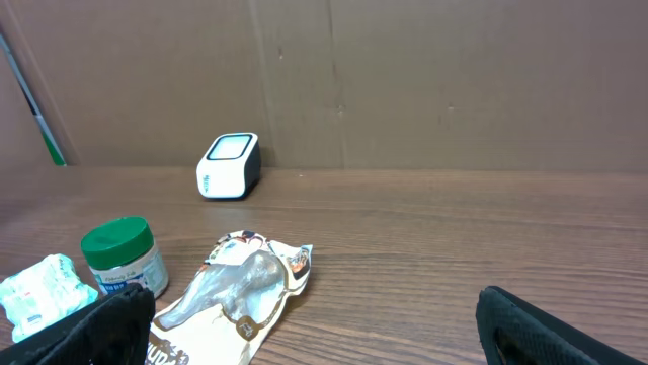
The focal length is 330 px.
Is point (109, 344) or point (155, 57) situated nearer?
point (109, 344)

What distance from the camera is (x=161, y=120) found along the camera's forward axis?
75.1 cm

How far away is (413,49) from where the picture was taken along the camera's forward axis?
1.736 ft

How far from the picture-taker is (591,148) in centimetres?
51.3

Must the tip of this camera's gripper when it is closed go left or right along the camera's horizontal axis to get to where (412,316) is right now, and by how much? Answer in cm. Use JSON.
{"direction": "right", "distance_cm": 8.8}

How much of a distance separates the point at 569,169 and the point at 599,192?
0.072m

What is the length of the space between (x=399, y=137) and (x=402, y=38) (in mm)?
166

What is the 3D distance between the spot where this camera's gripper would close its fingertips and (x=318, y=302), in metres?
0.265

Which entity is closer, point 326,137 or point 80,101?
point 326,137

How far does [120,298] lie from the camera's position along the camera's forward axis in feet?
0.263

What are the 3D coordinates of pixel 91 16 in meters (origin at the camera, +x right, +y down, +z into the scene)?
(-0.490, -0.351, 0.694)

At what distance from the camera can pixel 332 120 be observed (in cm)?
62.1

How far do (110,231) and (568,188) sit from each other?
620mm

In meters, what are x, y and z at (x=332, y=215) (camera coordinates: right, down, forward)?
(0.017, 0.052, 0.497)

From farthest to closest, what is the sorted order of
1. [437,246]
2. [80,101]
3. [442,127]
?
[80,101]
[442,127]
[437,246]

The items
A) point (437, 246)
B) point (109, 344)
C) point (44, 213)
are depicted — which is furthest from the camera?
point (44, 213)

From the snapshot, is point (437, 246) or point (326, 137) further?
point (326, 137)

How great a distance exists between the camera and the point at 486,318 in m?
0.091

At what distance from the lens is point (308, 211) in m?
0.518

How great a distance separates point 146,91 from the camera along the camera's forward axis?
2.400ft

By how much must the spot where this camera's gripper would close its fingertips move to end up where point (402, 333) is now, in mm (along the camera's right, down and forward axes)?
(75, 104, 204)

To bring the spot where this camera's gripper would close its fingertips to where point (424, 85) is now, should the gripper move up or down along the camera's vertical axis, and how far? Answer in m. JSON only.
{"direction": "up", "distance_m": 0.194}

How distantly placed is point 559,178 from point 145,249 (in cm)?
59.7

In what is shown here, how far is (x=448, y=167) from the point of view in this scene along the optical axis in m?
0.593

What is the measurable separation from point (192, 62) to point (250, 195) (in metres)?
0.304

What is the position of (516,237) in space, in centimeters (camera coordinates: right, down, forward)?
(24.1, 7.0, 40.1)

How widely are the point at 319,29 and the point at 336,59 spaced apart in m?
0.056
